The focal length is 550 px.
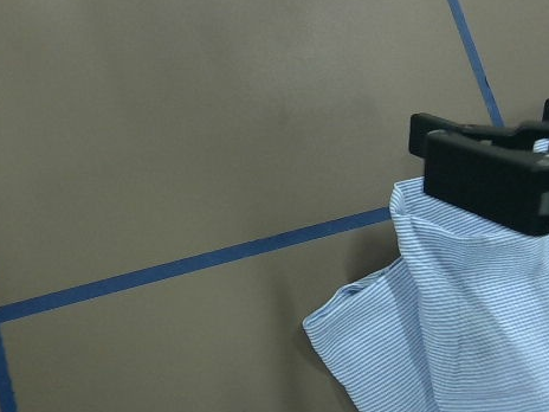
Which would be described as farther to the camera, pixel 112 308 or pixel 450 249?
pixel 450 249

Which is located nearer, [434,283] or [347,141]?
[434,283]

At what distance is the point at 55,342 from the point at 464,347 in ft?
0.886

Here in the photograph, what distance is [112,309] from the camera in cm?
35.1

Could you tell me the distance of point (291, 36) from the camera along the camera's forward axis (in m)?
0.419

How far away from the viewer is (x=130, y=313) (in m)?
0.354

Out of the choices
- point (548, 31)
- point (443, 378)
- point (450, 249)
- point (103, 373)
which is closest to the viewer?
point (103, 373)

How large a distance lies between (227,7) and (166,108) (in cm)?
9.4

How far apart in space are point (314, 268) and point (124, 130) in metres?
0.162

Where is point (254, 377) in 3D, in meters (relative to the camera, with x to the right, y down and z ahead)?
(-0.013, 0.114, 0.365)

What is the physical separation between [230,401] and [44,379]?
11.8 centimetres

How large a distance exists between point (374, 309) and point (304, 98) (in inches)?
6.33

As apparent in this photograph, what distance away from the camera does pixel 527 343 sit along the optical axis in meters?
0.399

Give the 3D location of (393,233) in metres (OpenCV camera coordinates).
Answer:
(0.087, 0.020, 0.409)

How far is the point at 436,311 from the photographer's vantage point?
382 millimetres

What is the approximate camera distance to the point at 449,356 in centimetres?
37.6

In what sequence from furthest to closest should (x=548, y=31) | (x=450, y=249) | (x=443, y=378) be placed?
(x=548, y=31) → (x=450, y=249) → (x=443, y=378)

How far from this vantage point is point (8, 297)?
0.337m

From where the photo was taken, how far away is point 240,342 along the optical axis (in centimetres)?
36.7

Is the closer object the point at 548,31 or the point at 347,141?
the point at 347,141

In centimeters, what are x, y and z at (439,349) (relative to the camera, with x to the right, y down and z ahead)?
(11.1, 9.7, 37.5)

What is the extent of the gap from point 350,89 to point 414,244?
0.127m

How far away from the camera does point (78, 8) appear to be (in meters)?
0.382
